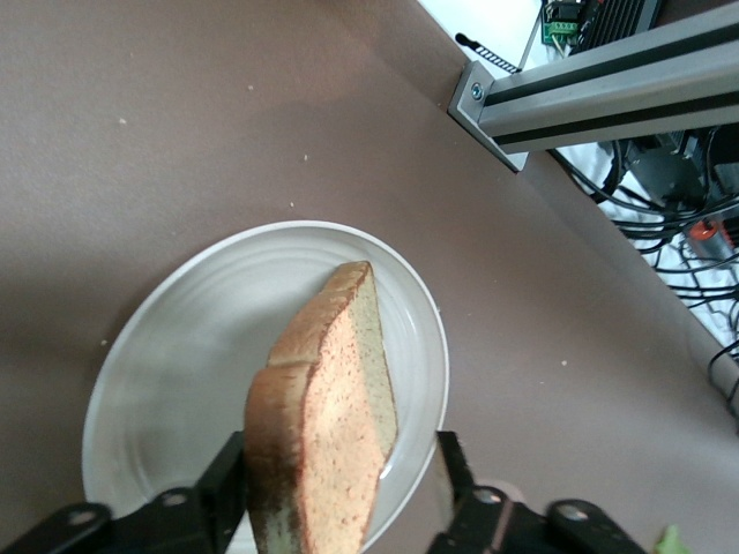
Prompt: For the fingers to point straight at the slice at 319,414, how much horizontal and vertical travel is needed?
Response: 0.7 centimetres to the left, 2.1 centimetres up.

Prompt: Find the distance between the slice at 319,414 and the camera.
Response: 14.4 centimetres.

